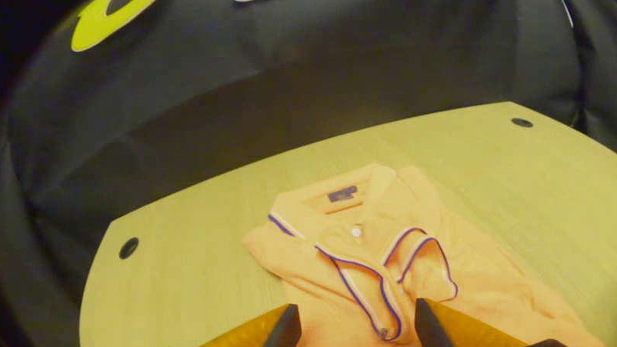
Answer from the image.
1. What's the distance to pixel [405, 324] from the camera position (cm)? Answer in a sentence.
The depth is 12.9 cm.
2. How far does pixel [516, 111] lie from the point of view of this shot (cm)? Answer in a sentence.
I'd estimate 48.5 cm.
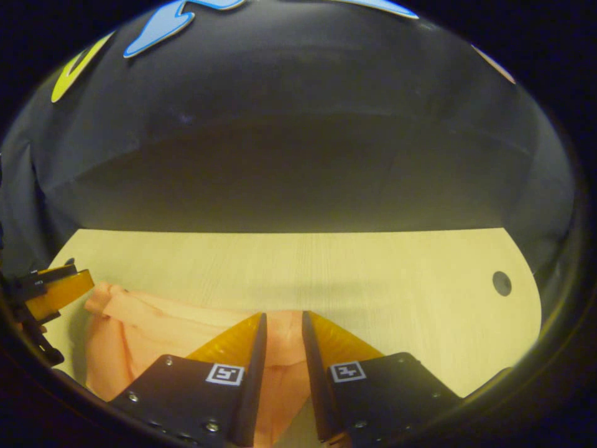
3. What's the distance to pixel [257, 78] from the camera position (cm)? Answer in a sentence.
The depth is 13.8 cm.
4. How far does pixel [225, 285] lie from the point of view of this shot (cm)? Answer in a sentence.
I'd estimate 23.0 cm.
